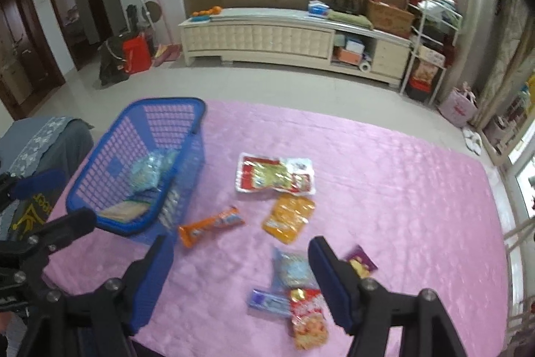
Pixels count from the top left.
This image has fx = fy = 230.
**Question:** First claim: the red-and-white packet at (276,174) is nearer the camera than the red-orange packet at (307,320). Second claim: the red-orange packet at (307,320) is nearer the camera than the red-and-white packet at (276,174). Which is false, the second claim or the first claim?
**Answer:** the first claim

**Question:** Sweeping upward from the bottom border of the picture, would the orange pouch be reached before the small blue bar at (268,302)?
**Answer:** no

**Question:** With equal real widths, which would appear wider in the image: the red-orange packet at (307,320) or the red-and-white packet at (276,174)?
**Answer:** the red-orange packet

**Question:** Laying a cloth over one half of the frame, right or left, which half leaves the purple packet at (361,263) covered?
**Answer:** right

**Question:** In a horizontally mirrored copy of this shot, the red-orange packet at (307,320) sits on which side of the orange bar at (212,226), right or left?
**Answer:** left

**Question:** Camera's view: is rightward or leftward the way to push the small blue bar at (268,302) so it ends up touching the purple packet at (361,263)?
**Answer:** rightward

